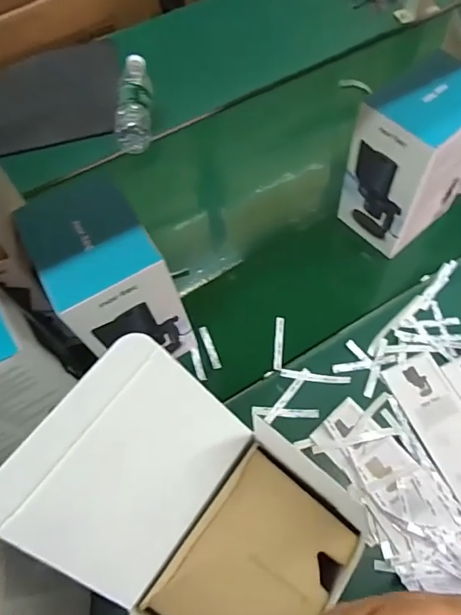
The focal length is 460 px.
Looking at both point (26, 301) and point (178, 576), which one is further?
point (26, 301)

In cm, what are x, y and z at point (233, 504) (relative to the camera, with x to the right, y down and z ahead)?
(0.3, 15.2, 36.5)

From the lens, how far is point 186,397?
1.152 feet

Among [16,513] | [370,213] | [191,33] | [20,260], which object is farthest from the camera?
[191,33]

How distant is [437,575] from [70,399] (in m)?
0.461

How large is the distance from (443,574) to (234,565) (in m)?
0.305

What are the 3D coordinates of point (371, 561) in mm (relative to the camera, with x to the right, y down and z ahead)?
(162, 291, 532)

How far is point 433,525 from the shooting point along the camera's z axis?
0.536 meters

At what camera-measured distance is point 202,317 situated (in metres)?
0.702

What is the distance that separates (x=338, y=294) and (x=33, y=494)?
1.627ft

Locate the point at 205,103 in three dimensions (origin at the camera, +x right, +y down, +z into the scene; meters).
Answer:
(-0.065, -0.545, 1.223)

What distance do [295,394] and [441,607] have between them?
17.15 inches

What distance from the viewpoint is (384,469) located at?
0.572 m

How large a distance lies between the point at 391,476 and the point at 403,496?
0.025m

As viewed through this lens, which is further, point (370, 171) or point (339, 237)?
point (339, 237)

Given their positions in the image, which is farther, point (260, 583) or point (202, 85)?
point (202, 85)

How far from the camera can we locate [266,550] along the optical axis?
1.163 feet

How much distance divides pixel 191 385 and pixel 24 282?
0.282 meters

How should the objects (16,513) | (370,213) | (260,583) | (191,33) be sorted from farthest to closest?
1. (191,33)
2. (370,213)
3. (260,583)
4. (16,513)

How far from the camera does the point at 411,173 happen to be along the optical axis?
0.555 metres

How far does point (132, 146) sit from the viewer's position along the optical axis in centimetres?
82.6

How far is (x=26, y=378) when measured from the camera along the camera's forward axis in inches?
18.88

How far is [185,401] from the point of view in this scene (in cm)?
35.1
